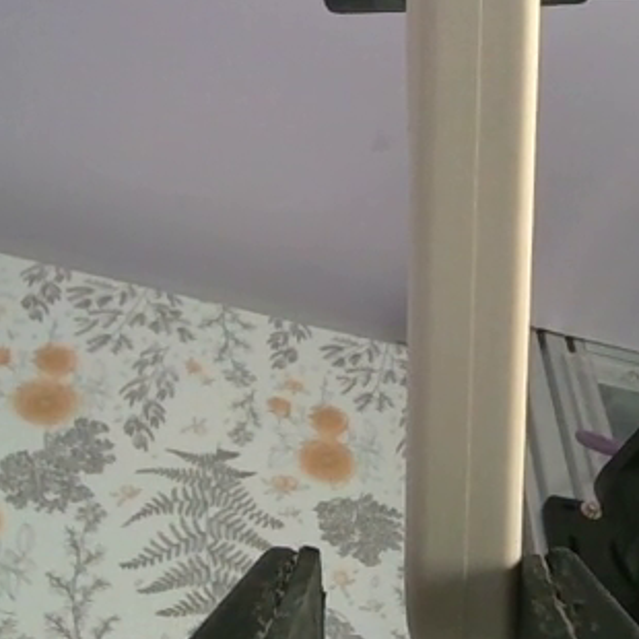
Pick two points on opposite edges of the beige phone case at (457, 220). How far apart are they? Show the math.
Physical span ≈ 1.1 cm
Opposite edges: (414, 219), (531, 222)
Span in pixels = √((531 − 414)² + (222 − 219)²) = 117 px
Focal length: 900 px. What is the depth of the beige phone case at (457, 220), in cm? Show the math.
Distance from the camera = focal length × physical span / span in pixels = 900 × 1.1 / 117 = 8.5 cm
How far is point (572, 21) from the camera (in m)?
0.68
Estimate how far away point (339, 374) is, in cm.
71.5
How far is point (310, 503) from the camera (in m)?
0.60
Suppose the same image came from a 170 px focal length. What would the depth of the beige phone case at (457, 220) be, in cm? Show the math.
Distance from the camera = focal length × physical span / span in pixels = 170 × 1.1 / 117 = 1.6 cm
